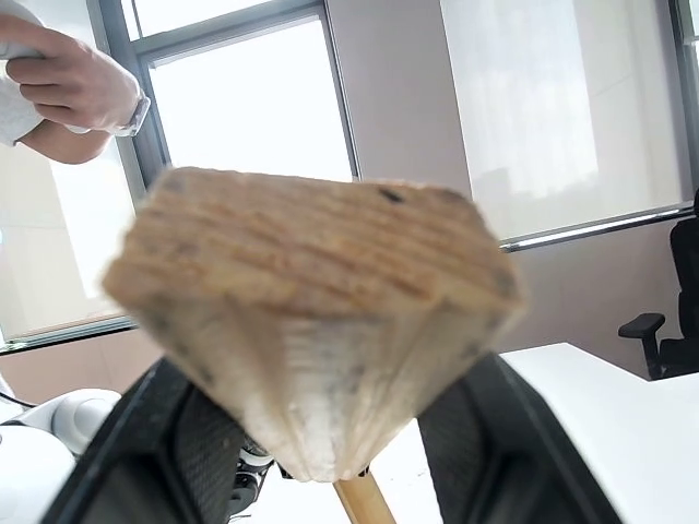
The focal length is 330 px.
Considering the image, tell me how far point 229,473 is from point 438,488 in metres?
0.049

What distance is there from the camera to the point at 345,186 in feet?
0.188

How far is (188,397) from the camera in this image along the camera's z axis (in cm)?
6.2

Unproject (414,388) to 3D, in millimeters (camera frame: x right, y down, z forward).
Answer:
(15, 21, 65)

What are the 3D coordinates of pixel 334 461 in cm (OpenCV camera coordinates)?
(-0.1, 4.7, 8.7)

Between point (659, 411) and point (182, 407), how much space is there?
2.592ft

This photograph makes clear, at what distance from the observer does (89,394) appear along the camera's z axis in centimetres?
33.1

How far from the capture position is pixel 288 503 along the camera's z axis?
1.788 ft

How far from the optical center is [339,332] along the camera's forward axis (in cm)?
4.9

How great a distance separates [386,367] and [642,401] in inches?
31.13

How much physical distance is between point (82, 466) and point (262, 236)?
0.152ft

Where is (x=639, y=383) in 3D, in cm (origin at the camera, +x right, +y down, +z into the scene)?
(59.1, 20.2, 65.1)

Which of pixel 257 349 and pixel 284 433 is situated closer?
pixel 257 349

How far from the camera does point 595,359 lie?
78.1 centimetres

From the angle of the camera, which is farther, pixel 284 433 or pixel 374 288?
pixel 284 433

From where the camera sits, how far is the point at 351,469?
9.5 cm

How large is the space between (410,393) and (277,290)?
1.47 inches

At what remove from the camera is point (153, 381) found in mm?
65

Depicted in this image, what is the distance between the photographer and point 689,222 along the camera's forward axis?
1.300m
